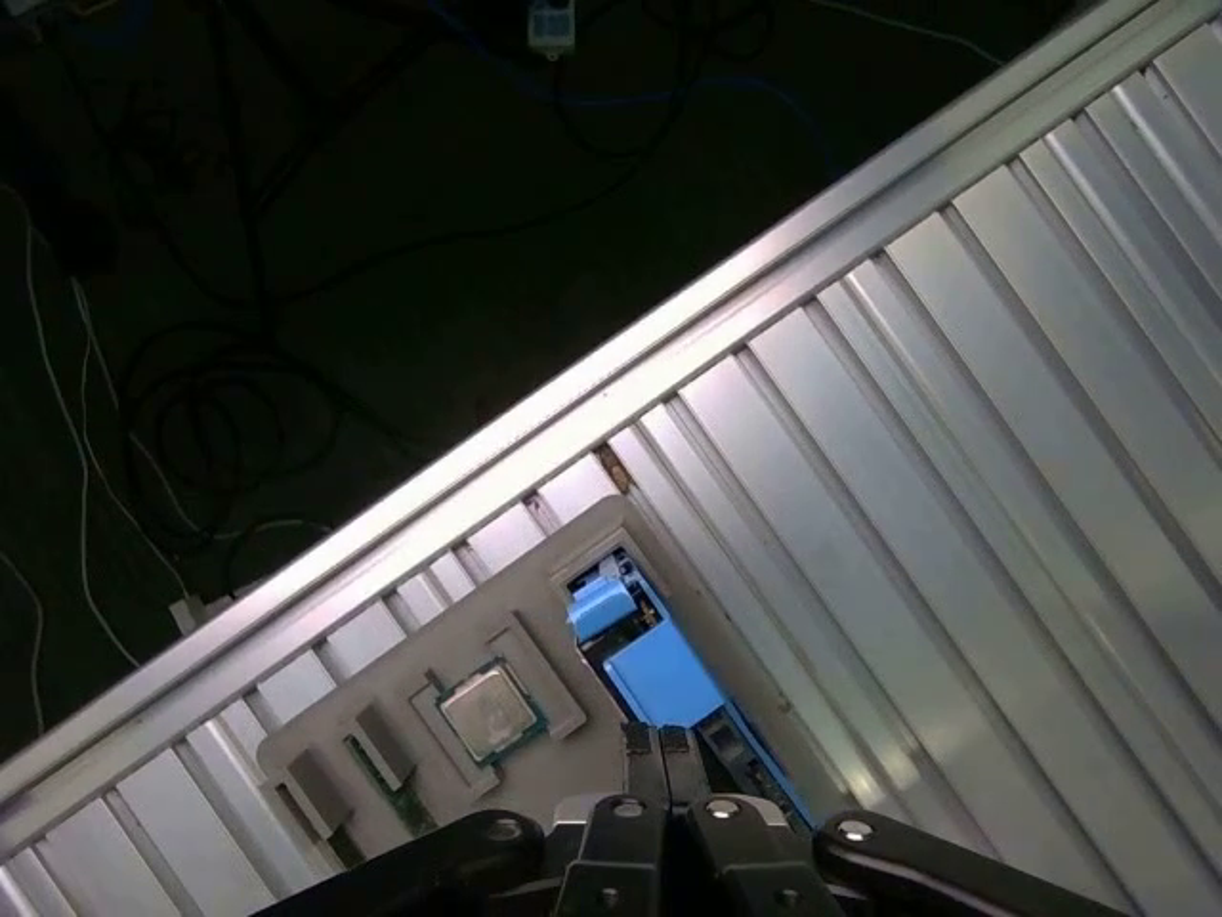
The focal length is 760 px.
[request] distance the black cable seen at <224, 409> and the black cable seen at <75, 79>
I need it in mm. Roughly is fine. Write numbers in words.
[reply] Five hundred seventy millimetres
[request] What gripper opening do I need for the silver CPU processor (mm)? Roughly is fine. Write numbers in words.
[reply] Thirty-three millimetres
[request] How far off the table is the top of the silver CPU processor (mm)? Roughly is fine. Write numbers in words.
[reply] Twenty-one millimetres
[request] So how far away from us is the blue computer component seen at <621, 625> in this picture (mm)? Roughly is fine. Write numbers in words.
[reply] One hundred ninety-five millimetres
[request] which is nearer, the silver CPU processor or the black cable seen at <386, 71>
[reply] The silver CPU processor
